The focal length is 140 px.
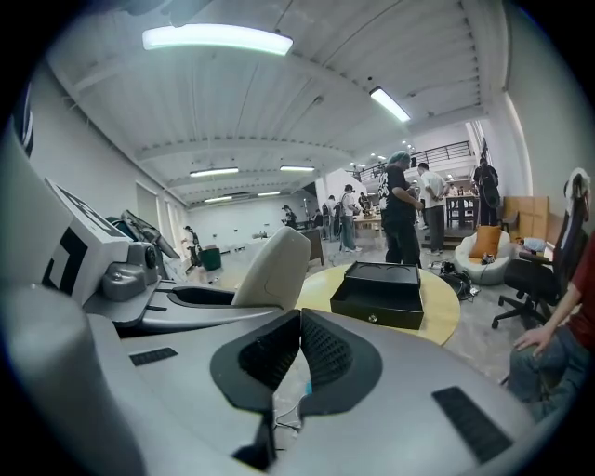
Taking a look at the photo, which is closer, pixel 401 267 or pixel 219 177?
pixel 401 267

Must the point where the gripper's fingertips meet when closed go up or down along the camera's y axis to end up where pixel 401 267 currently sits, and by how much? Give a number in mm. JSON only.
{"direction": "down", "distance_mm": 50}

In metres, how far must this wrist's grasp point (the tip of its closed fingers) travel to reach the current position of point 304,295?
0.49

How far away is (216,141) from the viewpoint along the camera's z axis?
91.51 inches

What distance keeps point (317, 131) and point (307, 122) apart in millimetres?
478

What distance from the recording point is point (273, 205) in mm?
5544

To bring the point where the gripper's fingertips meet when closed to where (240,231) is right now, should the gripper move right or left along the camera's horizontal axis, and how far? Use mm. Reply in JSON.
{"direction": "left", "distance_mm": 2421}

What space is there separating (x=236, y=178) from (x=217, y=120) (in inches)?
100.58

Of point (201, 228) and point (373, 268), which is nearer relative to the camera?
point (373, 268)

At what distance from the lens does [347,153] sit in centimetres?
406.7

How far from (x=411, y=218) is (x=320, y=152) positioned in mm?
3422

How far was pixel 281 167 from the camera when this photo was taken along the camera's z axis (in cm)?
386.4

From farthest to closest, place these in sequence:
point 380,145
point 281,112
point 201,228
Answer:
point 201,228 → point 380,145 → point 281,112

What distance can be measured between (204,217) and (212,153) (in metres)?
3.04

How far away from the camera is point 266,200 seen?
5.46 meters

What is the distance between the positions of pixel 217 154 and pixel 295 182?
10.326ft

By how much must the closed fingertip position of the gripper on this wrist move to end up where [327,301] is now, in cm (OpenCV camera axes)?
(10.6, 17.2, 38.7)

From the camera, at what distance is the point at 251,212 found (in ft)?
17.64

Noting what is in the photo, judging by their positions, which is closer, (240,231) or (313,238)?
(313,238)

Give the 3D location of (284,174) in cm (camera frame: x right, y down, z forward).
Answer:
(-59.4, -249.7, 490.2)

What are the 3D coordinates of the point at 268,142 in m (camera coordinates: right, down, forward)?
(-0.770, -2.326, 2.861)

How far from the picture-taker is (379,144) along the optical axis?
3.42 m

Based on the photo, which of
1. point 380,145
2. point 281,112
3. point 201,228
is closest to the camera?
point 281,112

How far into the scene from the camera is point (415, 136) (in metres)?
2.56

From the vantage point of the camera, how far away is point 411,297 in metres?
0.37

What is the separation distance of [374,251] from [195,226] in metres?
6.37

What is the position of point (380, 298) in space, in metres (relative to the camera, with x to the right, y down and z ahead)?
(0.275, 0.198, 0.426)
